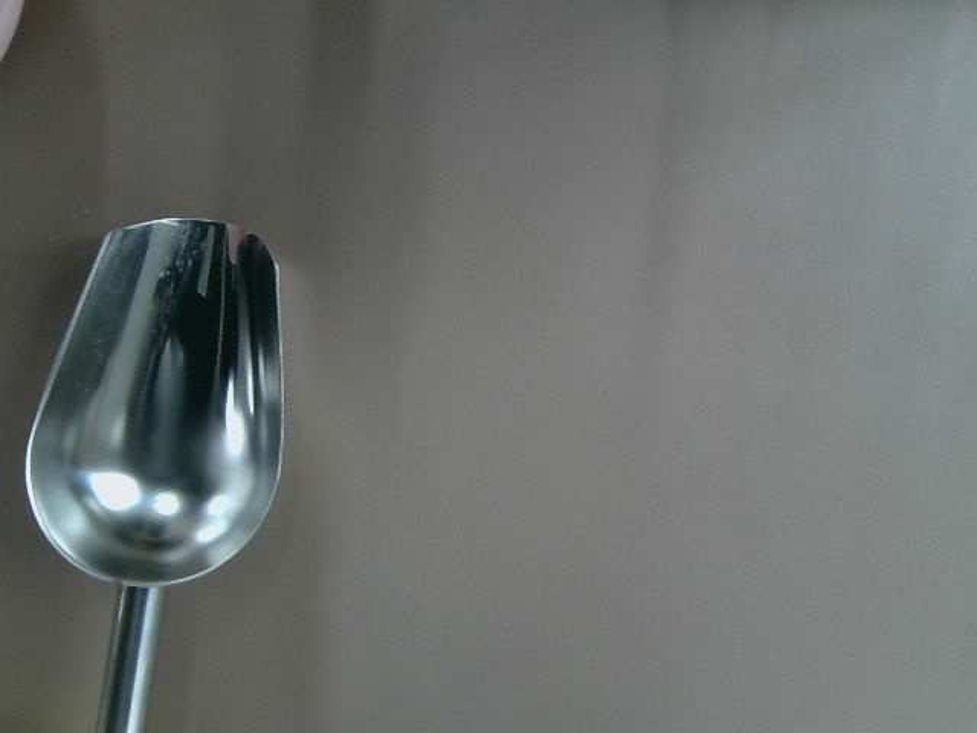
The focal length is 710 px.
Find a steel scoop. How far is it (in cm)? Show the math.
Location: (161, 414)
Edges: (30, 432), (265, 514)
Size in the image = sqrt((265 - 30)^2 + (514 - 432)^2) = 249 px
Actual size ≈ 9.7 cm
Distance from the camera = focal length * actual size / size in the image = 710 * 9.7 / 249 = 27.7 cm
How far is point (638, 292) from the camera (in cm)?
32.6
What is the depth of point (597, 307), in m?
0.326
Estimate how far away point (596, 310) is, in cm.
32.6
